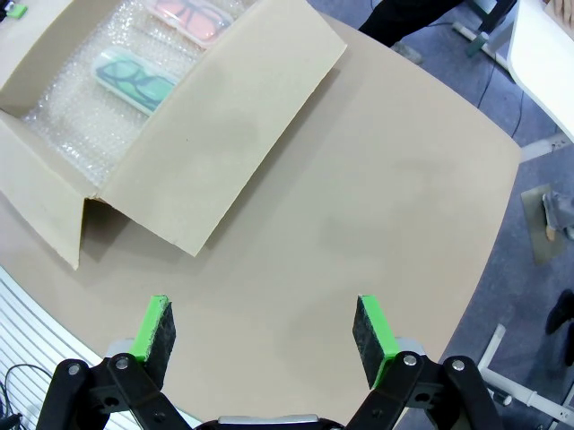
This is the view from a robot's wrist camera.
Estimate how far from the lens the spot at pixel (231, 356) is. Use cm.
38.1 cm
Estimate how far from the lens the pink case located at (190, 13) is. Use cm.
38.7 cm
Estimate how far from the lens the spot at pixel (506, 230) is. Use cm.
140.5 cm
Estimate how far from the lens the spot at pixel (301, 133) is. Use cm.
41.4 cm
